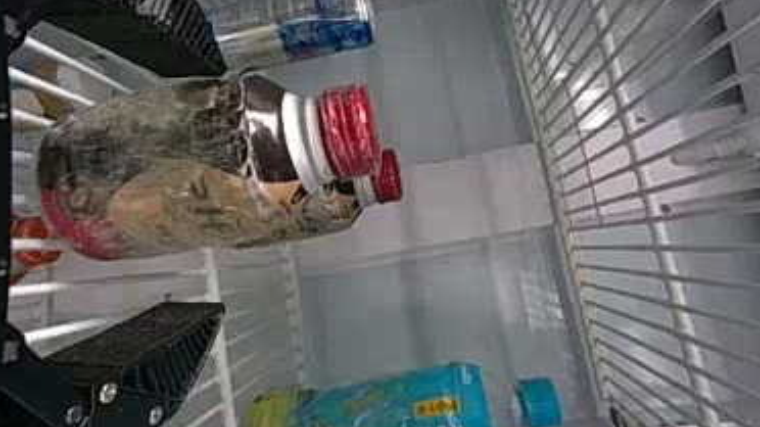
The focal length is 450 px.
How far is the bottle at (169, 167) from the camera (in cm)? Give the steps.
Physical size ~ 12.5 cm
Edge pixels: (41, 186), (377, 137)
Size in the image = sqrt((377 - 41)**2 + (186 - 137)**2) = 340 px
Distance from the camera = focal length * physical size / size in the image = 450 * 12.5 / 340 = 16.5 cm
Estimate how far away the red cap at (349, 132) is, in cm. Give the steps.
Physical size ~ 3.5 cm
Edge pixels: (342, 86), (357, 177)
Size in the image = sqrt((357 - 342)**2 + (177 - 86)**2) = 92 px
Distance from the camera = focal length * physical size / size in the image = 450 * 3.5 / 92 = 17.1 cm
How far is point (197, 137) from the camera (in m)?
0.16
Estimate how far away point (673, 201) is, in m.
0.43
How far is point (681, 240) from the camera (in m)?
0.44
